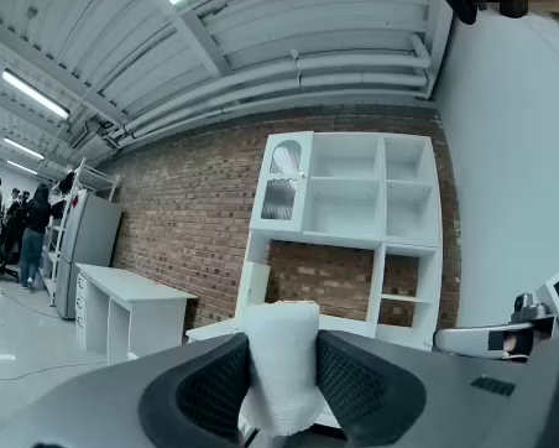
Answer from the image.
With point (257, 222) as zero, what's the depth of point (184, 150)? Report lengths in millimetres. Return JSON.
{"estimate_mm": 874}

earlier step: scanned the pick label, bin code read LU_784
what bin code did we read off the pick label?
The bin code was LU_784.

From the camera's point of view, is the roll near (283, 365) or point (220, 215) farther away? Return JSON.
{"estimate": "point (220, 215)"}

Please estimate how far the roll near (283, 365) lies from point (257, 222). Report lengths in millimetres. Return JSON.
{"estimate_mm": 959}

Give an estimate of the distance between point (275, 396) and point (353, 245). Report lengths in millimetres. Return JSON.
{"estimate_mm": 1045}

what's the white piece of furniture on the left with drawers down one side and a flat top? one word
Desk

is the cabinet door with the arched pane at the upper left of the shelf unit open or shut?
The cabinet door is shut.

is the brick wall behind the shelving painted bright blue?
no, it's brown brick

